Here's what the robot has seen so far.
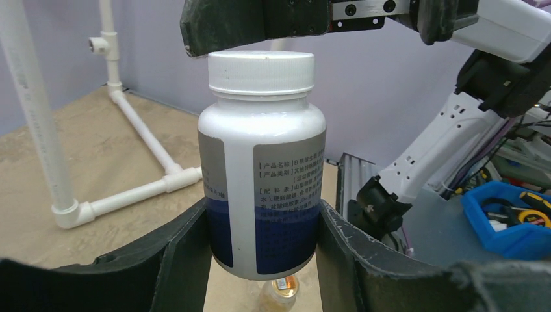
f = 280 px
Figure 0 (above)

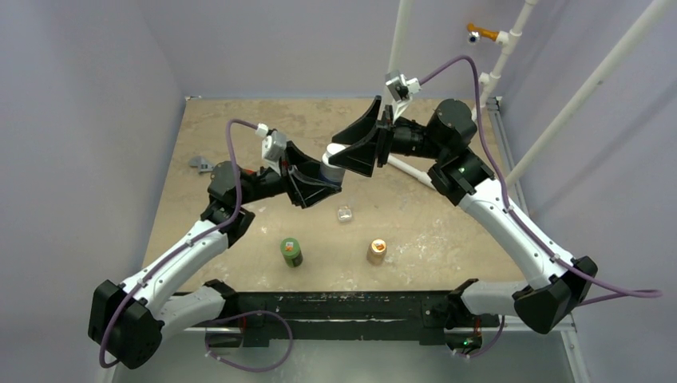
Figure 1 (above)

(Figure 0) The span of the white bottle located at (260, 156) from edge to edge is 4.6 cm.
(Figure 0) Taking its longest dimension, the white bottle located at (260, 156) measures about 8.5 cm.
